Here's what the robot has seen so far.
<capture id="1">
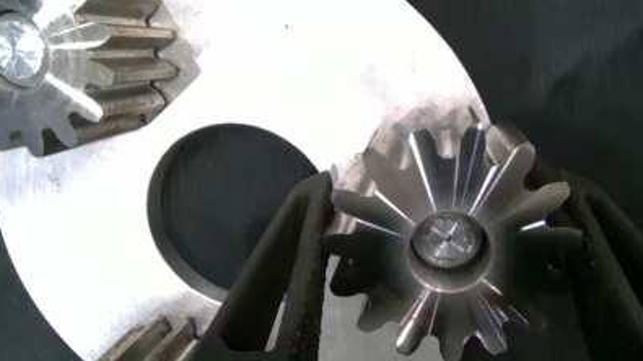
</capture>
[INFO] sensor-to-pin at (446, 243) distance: 9.6 centimetres
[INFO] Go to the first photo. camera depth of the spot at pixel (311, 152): 13.4 centimetres
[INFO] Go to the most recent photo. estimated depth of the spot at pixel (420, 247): 9.8 centimetres
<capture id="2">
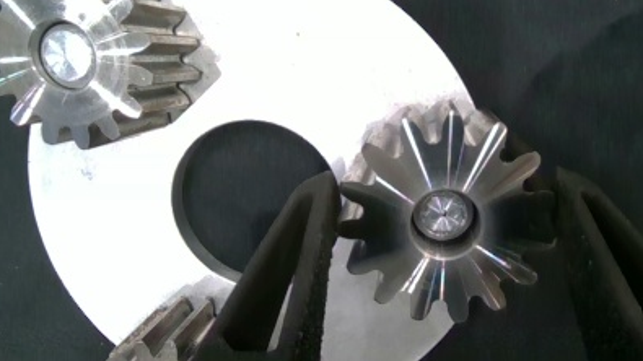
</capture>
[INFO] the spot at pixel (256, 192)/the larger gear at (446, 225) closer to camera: the larger gear at (446, 225)
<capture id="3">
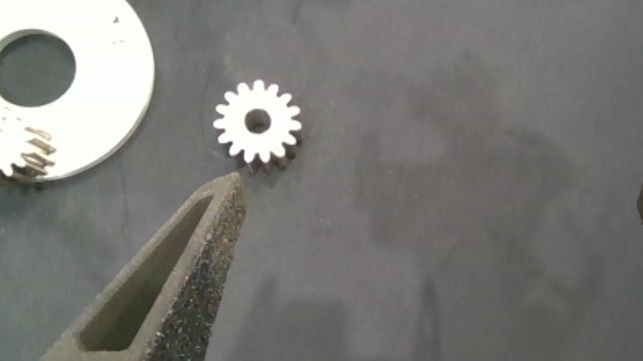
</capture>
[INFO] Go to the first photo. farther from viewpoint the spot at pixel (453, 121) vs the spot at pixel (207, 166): the spot at pixel (207, 166)
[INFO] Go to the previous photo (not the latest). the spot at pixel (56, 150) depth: 16.8 centimetres
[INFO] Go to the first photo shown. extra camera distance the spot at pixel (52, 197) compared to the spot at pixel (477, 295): 5.9 centimetres
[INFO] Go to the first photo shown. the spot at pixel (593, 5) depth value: 11.6 centimetres
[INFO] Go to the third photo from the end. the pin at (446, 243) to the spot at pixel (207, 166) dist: 7.5 centimetres
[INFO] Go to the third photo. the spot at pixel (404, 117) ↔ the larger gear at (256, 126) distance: 9.7 centimetres
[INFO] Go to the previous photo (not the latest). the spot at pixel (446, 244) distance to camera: 11.5 centimetres
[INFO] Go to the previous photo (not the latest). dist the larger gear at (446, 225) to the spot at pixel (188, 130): 8.1 centimetres
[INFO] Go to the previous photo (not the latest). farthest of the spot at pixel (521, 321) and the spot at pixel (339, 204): the spot at pixel (521, 321)
